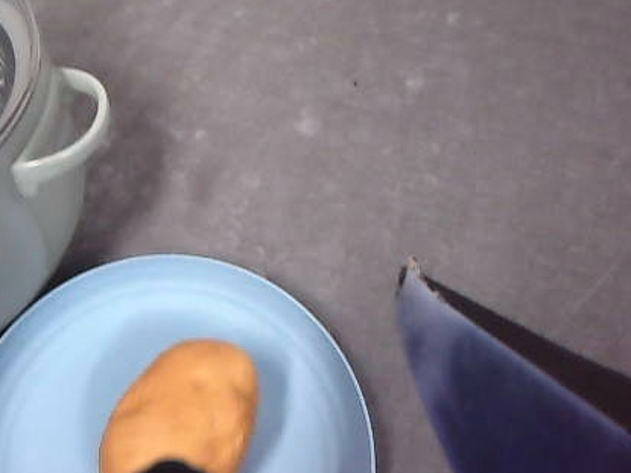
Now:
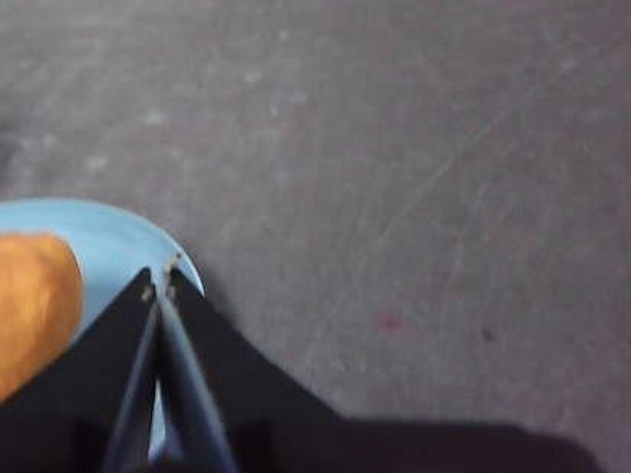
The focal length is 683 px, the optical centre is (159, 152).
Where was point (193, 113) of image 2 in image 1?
[349, 128]
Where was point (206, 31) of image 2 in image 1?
out of view
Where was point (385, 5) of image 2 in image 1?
out of view
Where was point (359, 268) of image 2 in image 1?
hidden
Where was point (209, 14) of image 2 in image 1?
out of view
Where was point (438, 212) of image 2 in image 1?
[593, 339]
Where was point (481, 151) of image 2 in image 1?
out of view
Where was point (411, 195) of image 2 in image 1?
[569, 309]
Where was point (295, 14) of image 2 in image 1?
out of view
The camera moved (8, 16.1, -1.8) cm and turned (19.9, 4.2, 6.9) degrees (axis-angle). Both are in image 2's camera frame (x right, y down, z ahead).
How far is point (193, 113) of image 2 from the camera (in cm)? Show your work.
In image 1: (349, 128)
Lens distortion: small
Without the rotation = (349, 128) rotated by (-19.9, -4.2, -6.9) degrees = (313, 349)
Parallax in y = 349 − 113 = 236 px
Pixels from centre = 349 − 152 = 197 px
Depth = (focal length × move down − pixels from centre × move ahead) ÷ parallax = (683 × 16.1 − 197 × (-1.8)) ÷ 236 = (10996.3 − (-354.6)) ÷ 236 = 11350.9 ÷ 236 = 48.1 cm
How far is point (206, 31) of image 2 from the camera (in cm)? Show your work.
In image 1: out of view, so can't triangulate
Estimated depth ≈ 61.1 cm
